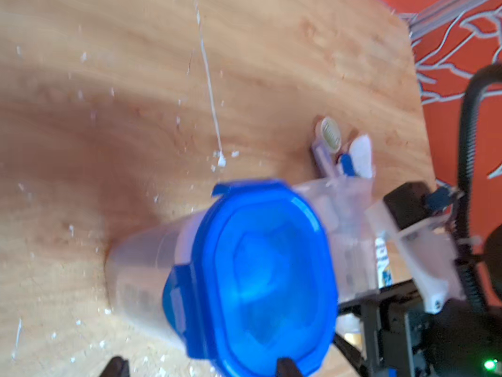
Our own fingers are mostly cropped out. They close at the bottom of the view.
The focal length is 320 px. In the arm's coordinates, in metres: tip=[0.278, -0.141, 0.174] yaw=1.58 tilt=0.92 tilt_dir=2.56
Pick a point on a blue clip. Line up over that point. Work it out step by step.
Blue clip: at (175, 300)
Spot straight below the gripper: (75, 323)
Offset right in the picture ~ 0.009 m
Offset up in the picture ~ 0.019 m
Picture right, in the arm's axes = (cos(yaw), sin(yaw)) = (cos(1.58), sin(1.58)) = (-0.009, 1.000)
Picture up, in the arm's axes = (-sin(yaw), cos(yaw)) = (-1.000, -0.009)
Move = offset right * picture right + offset up * picture up = 0.009 * (-0.009, 1.000) + 0.019 * (-1.000, -0.009) = (-0.019, 0.009) m
Goal = tip + move = (0.278, -0.141) + (-0.019, 0.009) = (0.259, -0.132) m
Distance to move = sqrt((-0.019)**2 + 0.009**2) = 0.021 m
Already lined up (within 0.02 m)? 0.021 >= 0.02, so no
